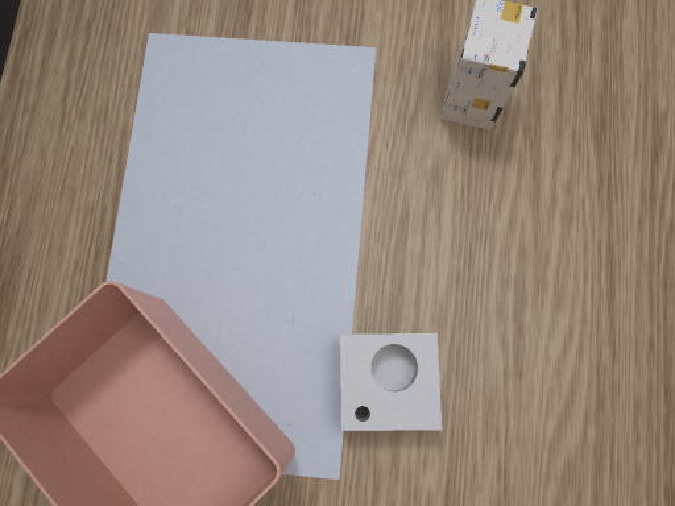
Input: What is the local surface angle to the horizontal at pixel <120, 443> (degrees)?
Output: 0
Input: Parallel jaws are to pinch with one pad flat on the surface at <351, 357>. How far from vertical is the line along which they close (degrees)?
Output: 0
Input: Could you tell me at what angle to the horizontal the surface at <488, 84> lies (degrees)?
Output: 90
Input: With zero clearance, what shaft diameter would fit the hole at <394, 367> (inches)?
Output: 1.4
